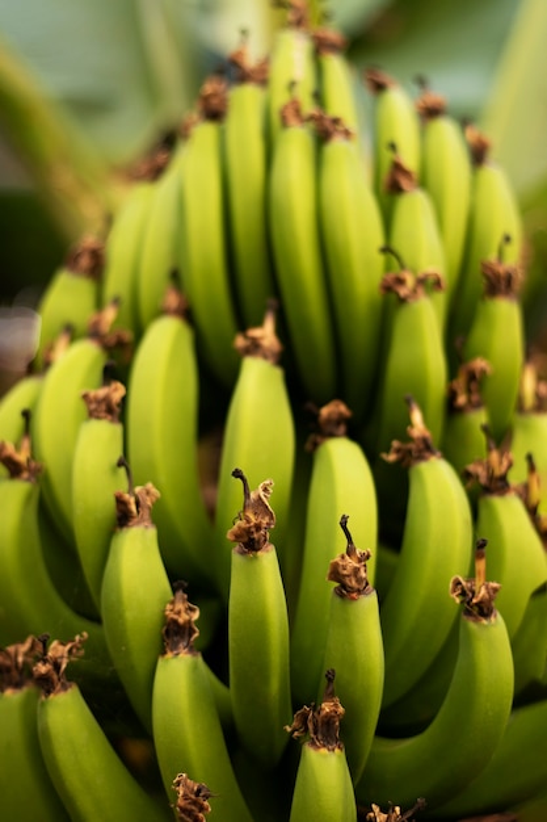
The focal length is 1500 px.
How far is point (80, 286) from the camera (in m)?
0.819
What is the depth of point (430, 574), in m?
0.653
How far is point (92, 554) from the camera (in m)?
0.658
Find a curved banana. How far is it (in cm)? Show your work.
Pixel: (302, 256)
Edges: (286, 104), (318, 401)
Size in pixels = sqrt((318 - 286)^2 + (401 - 104)^2) = 299 px
Actual size ≈ 14.8 cm
Depth = focal length * actual size / size in pixels = 1500 * 14.8 / 299 = 74.2 cm
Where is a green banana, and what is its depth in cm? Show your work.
Pixel: (350, 259)
Edges: (337, 120), (364, 416)
Size in pixels = sqrt((364 - 337)^2 + (416 - 120)^2) = 297 px
Actual size ≈ 14.7 cm
Depth = focal length * actual size / size in pixels = 1500 * 14.7 / 297 = 74.2 cm
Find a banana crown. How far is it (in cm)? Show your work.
Pixel: (253, 518)
Edges: (240, 469), (251, 553)
Size in pixels = sqrt((251 - 240)^2 + (553 - 469)^2) = 85 px
Actual size ≈ 3.5 cm
Depth = focal length * actual size / size in pixels = 1500 * 3.5 / 85 = 61.8 cm
